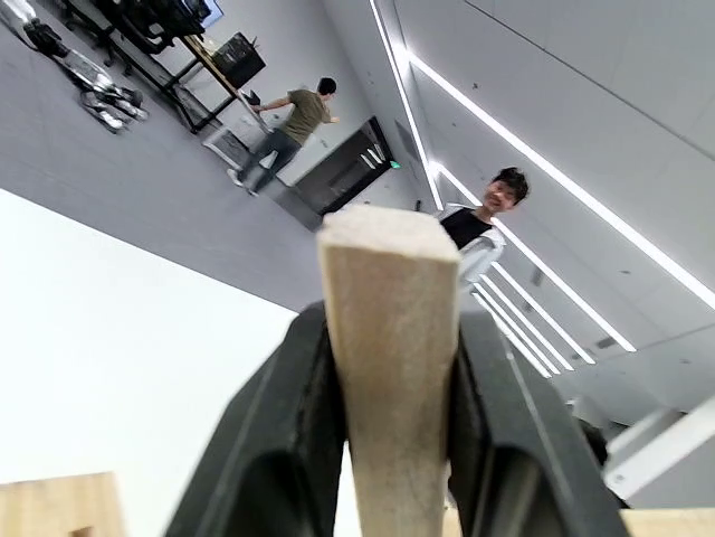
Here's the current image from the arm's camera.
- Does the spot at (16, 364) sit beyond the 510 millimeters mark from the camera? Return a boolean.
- False
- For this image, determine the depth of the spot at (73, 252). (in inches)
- 16 inches.
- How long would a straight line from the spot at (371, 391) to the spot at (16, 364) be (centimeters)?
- 36 centimeters.
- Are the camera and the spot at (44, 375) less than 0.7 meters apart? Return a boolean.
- True
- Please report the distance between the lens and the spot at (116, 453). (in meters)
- 0.30 meters.
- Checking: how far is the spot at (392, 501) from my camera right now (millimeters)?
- 83 millimeters.
